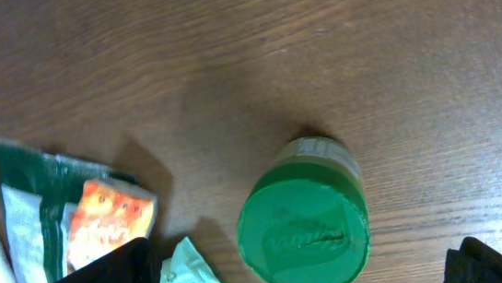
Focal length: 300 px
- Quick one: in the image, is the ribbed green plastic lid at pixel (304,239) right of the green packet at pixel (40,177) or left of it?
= right
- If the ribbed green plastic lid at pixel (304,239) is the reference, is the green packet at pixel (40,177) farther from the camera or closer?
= farther
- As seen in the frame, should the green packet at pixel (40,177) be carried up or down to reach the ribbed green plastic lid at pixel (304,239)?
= down
